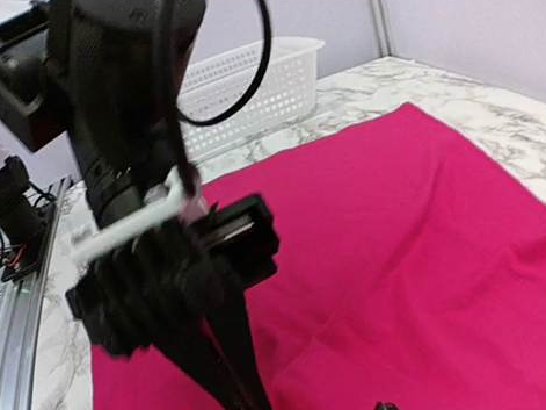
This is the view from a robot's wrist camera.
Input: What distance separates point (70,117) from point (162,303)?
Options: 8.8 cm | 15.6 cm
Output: 15.6 cm
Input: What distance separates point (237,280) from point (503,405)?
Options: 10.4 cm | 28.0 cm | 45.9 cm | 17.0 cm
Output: 17.0 cm
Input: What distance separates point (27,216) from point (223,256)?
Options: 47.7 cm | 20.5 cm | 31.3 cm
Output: 47.7 cm
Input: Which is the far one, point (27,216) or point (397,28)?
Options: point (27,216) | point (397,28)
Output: point (397,28)
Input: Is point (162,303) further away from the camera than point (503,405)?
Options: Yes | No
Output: No
